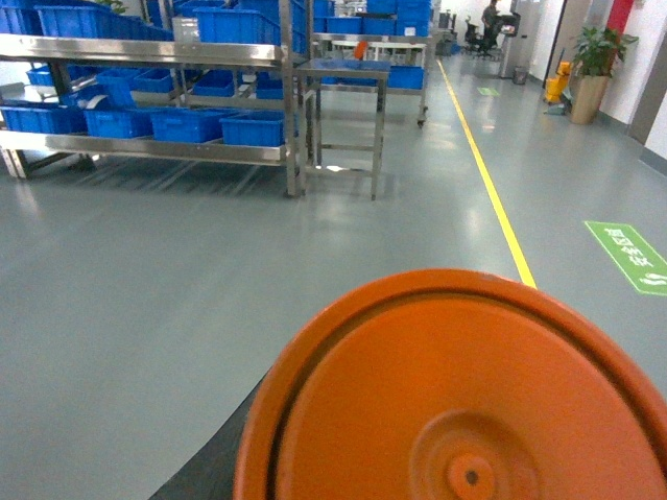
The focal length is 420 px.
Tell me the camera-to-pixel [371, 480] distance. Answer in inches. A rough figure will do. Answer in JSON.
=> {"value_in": 3}
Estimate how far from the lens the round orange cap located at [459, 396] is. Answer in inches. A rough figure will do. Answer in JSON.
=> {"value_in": 4}
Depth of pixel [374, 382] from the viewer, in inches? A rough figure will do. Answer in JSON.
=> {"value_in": 4}
